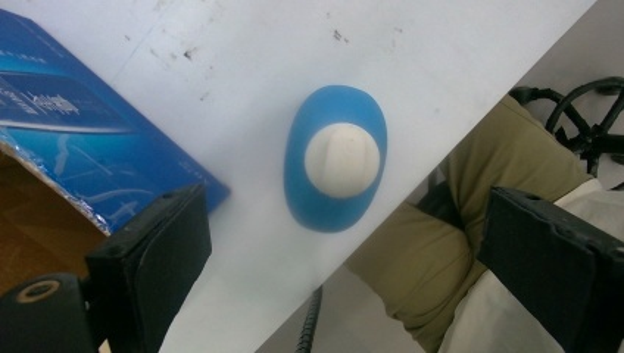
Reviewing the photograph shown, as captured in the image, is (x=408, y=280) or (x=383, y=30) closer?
(x=383, y=30)

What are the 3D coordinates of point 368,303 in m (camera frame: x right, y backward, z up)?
(0.190, -1.081, -0.430)

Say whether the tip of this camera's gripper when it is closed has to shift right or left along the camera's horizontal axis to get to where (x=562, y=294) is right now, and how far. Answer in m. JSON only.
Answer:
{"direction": "right", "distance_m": 0.045}

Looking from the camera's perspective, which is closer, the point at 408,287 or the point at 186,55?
the point at 186,55

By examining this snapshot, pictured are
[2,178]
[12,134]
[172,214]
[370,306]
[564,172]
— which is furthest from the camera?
[370,306]

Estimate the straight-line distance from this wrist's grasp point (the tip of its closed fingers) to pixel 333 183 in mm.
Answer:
24

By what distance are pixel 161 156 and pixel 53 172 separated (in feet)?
0.365

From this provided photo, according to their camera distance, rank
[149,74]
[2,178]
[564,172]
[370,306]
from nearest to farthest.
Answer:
[2,178]
[149,74]
[564,172]
[370,306]

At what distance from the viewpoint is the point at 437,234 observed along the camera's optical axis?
50.7cm

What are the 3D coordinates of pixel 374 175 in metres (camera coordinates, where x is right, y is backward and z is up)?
(0.027, -0.140, 0.000)

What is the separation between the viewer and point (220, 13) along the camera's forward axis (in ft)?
0.983

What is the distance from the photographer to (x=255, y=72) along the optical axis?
0.310m

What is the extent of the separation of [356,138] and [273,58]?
212 millimetres

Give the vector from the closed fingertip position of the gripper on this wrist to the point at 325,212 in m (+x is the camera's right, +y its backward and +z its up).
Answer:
(-0.003, -0.048, -0.011)

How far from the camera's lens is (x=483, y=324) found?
424 millimetres

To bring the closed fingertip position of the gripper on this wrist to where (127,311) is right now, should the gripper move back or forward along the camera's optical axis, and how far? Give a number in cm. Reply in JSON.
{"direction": "back", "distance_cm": 5.1}

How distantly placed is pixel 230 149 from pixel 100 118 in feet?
0.375

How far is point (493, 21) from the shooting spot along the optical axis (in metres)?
0.306

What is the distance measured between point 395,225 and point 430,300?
12.4cm

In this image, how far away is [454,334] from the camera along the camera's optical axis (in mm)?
451

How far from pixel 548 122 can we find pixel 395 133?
2.606ft

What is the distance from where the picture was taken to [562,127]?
0.962 meters

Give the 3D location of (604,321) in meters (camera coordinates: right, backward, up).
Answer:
(0.058, -0.063, -0.029)

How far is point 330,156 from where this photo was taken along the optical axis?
0.132 metres

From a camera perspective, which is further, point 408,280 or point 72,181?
point 408,280

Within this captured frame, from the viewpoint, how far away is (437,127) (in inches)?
12.79
